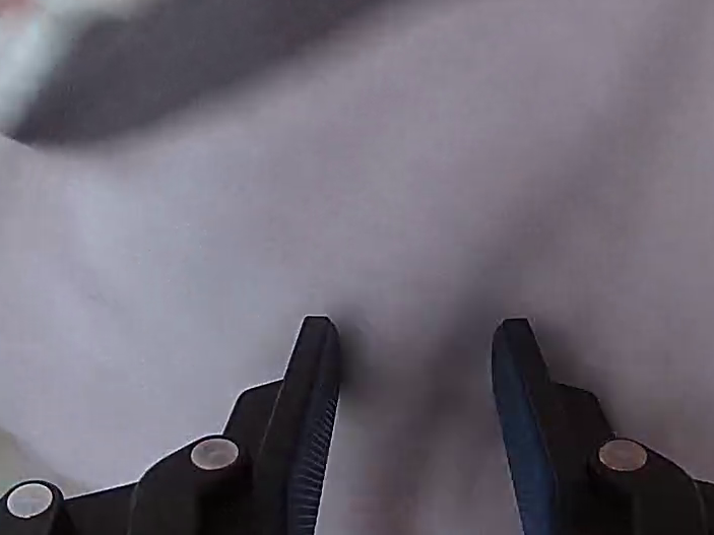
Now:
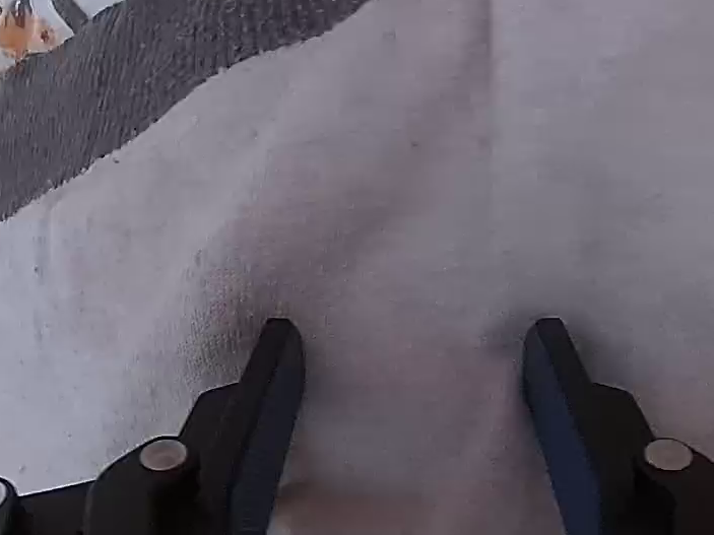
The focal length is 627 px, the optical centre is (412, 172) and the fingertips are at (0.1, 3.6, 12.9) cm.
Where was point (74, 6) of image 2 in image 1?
out of view
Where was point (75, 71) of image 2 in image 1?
out of view
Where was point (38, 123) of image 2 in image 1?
[217, 41]
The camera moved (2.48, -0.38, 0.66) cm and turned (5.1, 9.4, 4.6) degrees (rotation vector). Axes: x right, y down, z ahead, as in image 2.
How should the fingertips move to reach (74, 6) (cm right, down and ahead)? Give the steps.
Same point in image 1: out of view, so can't triangulate
Estimated depth ≈ 23.8 cm
Right of the camera ≈ -14.7 cm
Down from the camera ≈ -7.3 cm
Offset = (right, down, depth) − fingertips = (-14.7, -7.3, 23.8) − (0.1, 3.6, 12.9) = (-14.8, -10.9, 10.9) cm
Is that point where the fingertips would close? no
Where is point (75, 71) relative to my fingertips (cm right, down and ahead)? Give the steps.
Same point in image 1: out of view, so can't triangulate
Estimated depth ≈ 20.0 cm
Right of the camera ≈ -12.1 cm
Down from the camera ≈ -3.6 cm
Offset = (right, down, depth) − fingertips = (-12.1, -3.6, 20.0) − (0.1, 3.6, 12.9) = (-12.2, -7.2, 7.1) cm
Is that point where the fingertips would close? no
